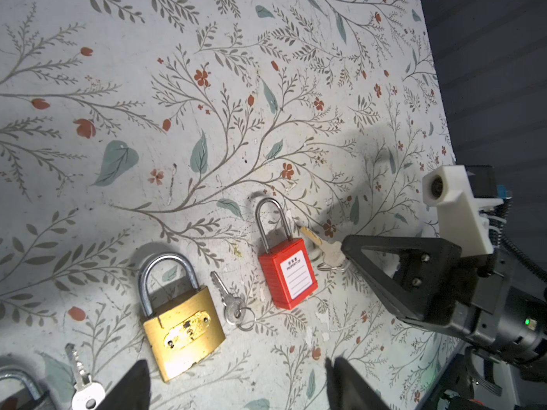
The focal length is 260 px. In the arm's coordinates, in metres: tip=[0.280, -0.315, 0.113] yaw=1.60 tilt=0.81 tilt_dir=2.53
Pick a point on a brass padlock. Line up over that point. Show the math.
Brass padlock: at (185, 333)
Spot straight below the gripper: (165, 329)
Gap right in the image ≈ 0.013 m
Gap up in the image ≈ -0.004 m
Image right, in the arm's axes = (cos(yaw), sin(yaw)) = (cos(1.60), sin(1.60)) = (-0.029, 1.000)
Image up, in the arm's axes = (-sin(yaw), cos(yaw)) = (-1.000, -0.029)
Move = gap right × image right + gap up × image up = 0.013 × (-0.029, 1.000) + (-0.004) × (-1.000, -0.029) = (0.004, 0.013) m
Target = tip + move = (0.280, -0.315) + (0.004, 0.013) = (0.284, -0.302) m
Length of the move = √(0.004² + 0.013²) = 0.014 m
Lined up before moving (within 0.02 m)? 0.014 < 0.02, so yes
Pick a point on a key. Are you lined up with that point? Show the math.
Key: at (322, 245)
Spot straight below the gripper: (165, 329)
Gap right in the image ≈ 0.164 m
Gap up in the image ≈ 0.055 m
Image right, in the arm's axes = (cos(yaw), sin(yaw)) = (cos(1.60), sin(1.60)) = (-0.029, 1.000)
Image up, in the arm's axes = (-sin(yaw), cos(yaw)) = (-1.000, -0.029)
Move = gap right × image right + gap up × image up = 0.164 × (-0.029, 1.000) + 0.055 × (-1.000, -0.029) = (-0.060, 0.162) m
Target = tip + move = (0.280, -0.315) + (-0.060, 0.162) = (0.220, -0.153) m
Length of the move = √((-0.060)² + 0.162²) = 0.173 m
Lined up (within 0.02 m)? 0.173 ≥ 0.02, so no
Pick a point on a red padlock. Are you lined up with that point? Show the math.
Red padlock: at (288, 273)
Spot straight below the gripper: (165, 329)
Gap right in the image ≈ 0.100 m
Gap up in the image ≈ 0.030 m
Image right, in the arm's axes = (cos(yaw), sin(yaw)) = (cos(1.60), sin(1.60)) = (-0.029, 1.000)
Image up, in the arm's axes = (-sin(yaw), cos(yaw)) = (-1.000, -0.029)
Move = gap right × image right + gap up × image up = 0.100 × (-0.029, 1.000) + 0.030 × (-1.000, -0.029) = (-0.033, 0.099) m
Target = tip + move = (0.280, -0.315) + (-0.033, 0.099) = (0.247, -0.216) m
Length of the move = √((-0.033)² + 0.099²) = 0.104 m
Lined up (within 0.02 m)? 0.104 ≥ 0.02, so no
